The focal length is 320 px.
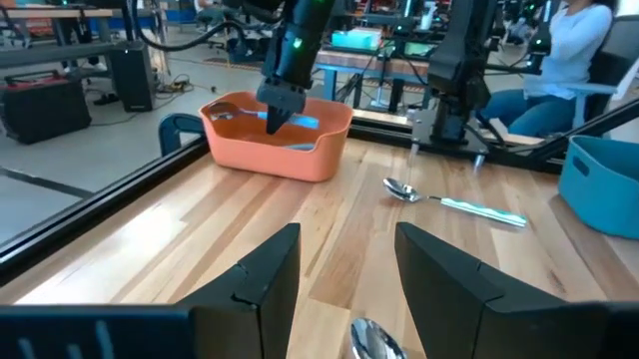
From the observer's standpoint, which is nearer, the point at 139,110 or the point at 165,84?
the point at 139,110

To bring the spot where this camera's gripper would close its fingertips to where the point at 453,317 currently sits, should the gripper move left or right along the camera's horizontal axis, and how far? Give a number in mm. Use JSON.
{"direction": "right", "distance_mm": 18}

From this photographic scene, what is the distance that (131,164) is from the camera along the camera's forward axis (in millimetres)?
2212

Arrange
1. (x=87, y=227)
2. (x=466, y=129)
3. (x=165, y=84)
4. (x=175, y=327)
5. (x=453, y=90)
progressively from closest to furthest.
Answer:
(x=175, y=327) → (x=87, y=227) → (x=453, y=90) → (x=466, y=129) → (x=165, y=84)

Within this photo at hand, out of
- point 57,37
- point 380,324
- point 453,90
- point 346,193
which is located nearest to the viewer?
point 380,324

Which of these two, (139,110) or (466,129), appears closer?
(466,129)

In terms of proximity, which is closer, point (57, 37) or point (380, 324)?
point (380, 324)

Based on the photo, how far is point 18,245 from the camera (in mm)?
281

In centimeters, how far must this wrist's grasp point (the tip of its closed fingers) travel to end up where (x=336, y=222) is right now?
26.3

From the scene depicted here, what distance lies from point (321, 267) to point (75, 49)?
366.9cm

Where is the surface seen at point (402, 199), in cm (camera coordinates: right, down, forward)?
(10.6, 2.3, 42.2)

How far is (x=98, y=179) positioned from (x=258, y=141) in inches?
77.12

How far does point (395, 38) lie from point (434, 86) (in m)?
1.341

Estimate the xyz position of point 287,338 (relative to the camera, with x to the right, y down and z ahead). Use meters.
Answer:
(-0.009, 0.040, 0.083)

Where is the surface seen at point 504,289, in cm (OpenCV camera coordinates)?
(3.5, 2.1, 6.2)

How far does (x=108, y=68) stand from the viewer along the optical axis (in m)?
3.133

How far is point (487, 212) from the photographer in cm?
39.8

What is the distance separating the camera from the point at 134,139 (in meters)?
2.573

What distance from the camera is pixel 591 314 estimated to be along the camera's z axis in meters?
0.039

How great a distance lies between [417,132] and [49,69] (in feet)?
12.619

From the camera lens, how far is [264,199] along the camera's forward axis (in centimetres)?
40.0

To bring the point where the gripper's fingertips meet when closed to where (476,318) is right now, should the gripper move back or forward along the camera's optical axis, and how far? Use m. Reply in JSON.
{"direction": "back", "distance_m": 0.048}

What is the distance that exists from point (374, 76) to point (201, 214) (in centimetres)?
136.2

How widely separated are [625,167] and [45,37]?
14.052 ft

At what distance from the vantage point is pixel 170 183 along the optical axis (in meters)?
0.417

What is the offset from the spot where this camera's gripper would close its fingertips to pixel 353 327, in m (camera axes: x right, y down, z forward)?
(0.014, 0.090, 0.133)

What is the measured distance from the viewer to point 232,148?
435mm
